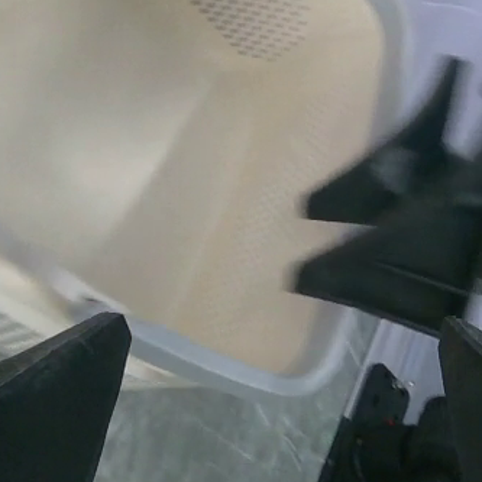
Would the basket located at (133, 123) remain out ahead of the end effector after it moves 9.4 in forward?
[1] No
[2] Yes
[2]
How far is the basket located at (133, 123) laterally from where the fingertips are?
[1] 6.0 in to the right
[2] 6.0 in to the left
[2]
